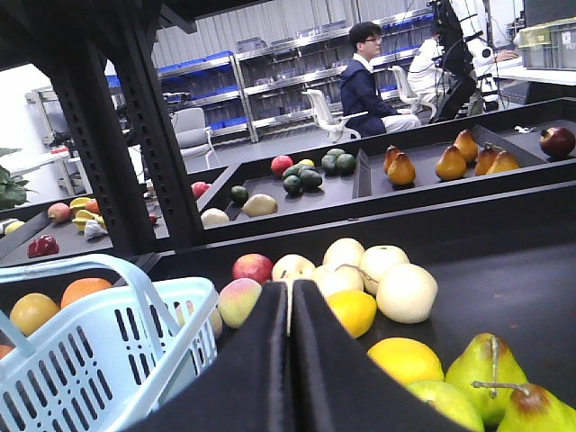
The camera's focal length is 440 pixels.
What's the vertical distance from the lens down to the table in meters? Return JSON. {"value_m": 0.372}
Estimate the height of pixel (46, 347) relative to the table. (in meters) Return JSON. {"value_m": 0.137}
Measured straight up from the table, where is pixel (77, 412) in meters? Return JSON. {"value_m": 0.043}
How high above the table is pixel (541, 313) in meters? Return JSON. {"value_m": 0.000}
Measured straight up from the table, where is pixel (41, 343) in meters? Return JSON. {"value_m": 0.143}
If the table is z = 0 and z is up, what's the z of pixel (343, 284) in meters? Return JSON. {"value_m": 0.052}
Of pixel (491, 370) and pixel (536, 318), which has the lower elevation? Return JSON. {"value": "pixel (536, 318)"}
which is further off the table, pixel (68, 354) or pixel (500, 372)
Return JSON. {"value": "pixel (68, 354)"}
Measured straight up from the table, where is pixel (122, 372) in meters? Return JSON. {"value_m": 0.047}
